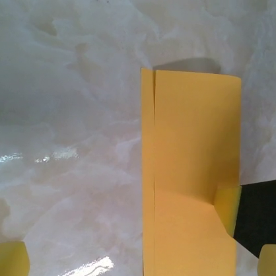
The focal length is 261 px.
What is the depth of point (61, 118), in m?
0.146
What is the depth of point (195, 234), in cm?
22.5
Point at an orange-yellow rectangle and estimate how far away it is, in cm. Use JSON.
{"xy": [192, 191], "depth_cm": 21.9}
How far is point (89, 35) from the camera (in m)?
0.154
